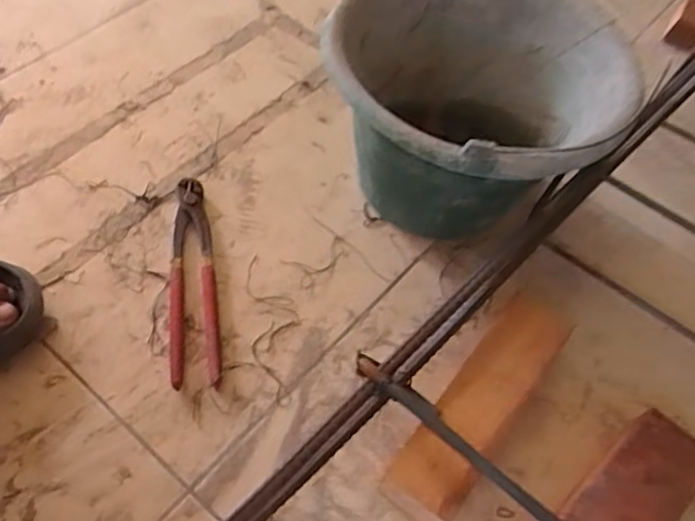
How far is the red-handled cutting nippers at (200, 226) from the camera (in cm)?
58.6
